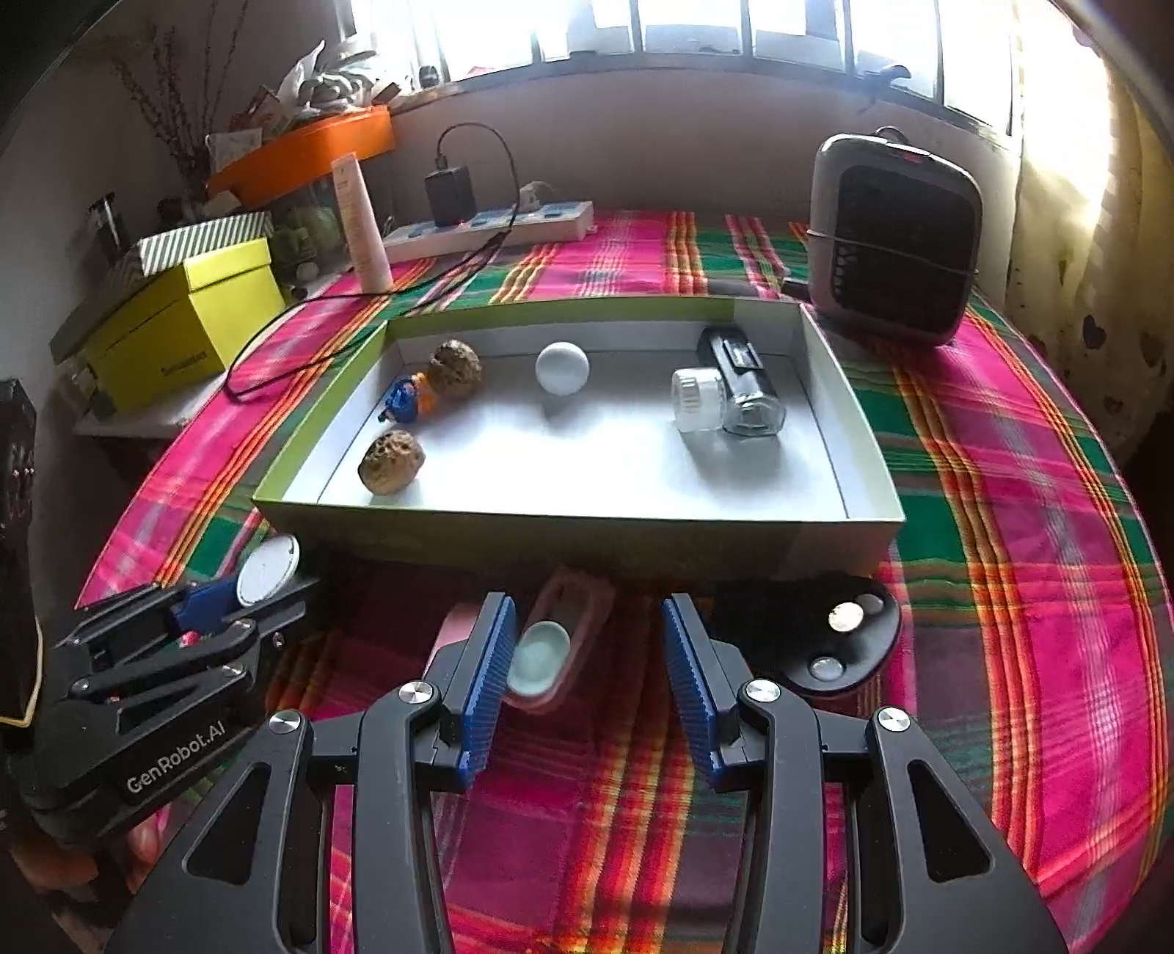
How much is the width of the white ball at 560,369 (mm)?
26 mm
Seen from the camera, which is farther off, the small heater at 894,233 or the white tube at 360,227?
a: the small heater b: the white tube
b
